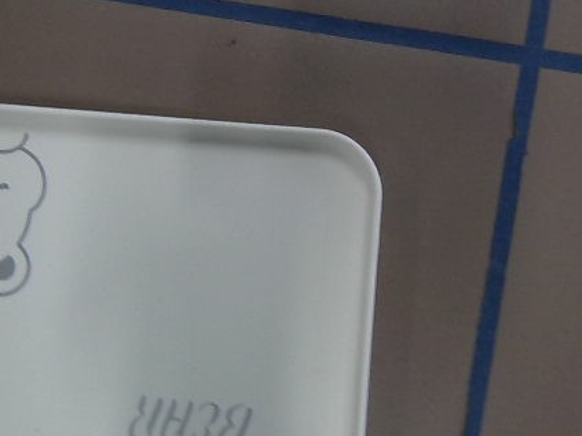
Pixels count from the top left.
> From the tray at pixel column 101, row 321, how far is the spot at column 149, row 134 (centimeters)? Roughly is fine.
11 cm
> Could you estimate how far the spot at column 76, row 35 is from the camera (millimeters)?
349 mm
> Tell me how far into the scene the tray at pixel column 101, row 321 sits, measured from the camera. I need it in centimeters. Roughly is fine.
35 cm
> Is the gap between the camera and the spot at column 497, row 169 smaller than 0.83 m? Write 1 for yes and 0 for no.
1
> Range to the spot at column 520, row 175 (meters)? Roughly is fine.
0.34 m
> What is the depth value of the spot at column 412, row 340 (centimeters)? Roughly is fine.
34 cm
